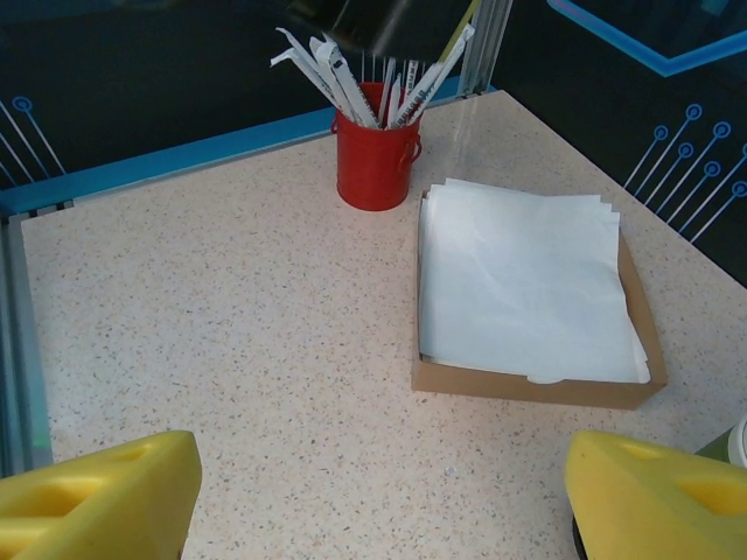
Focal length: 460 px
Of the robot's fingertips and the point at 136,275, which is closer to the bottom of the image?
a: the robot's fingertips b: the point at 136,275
a
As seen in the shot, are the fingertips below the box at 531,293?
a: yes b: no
a
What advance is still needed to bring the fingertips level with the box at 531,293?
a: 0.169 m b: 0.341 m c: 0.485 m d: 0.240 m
b
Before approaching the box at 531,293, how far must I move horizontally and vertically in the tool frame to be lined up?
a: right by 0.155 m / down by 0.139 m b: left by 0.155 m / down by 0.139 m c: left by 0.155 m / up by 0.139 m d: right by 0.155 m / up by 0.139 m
a
